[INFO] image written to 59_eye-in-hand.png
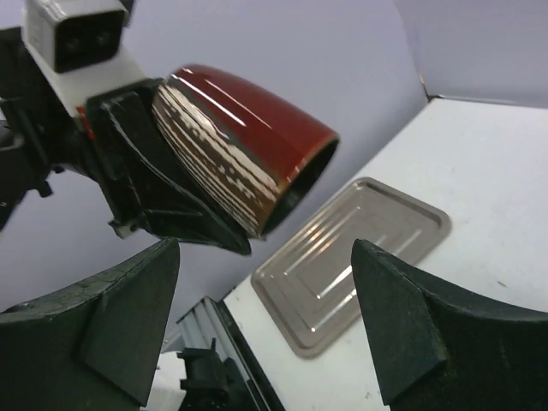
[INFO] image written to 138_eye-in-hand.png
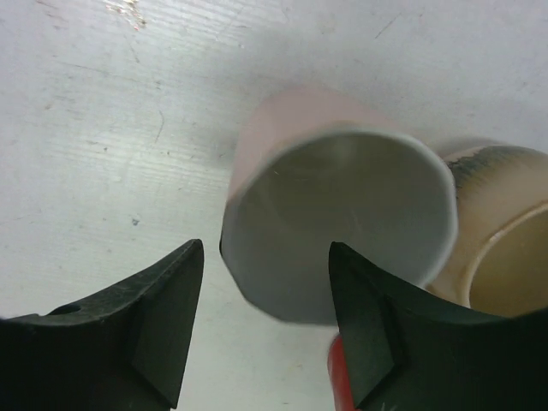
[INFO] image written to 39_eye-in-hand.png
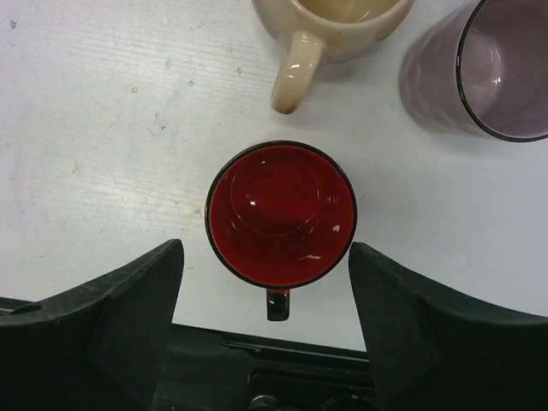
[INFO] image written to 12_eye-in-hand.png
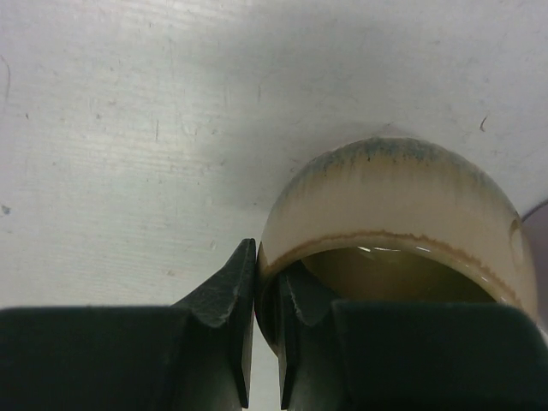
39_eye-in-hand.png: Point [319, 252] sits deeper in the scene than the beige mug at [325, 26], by 0.054 m.
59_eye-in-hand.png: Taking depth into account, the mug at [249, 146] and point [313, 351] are 0.468 m apart.
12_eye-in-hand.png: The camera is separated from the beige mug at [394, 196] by 0.095 m.
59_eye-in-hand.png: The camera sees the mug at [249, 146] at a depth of 0.153 m.
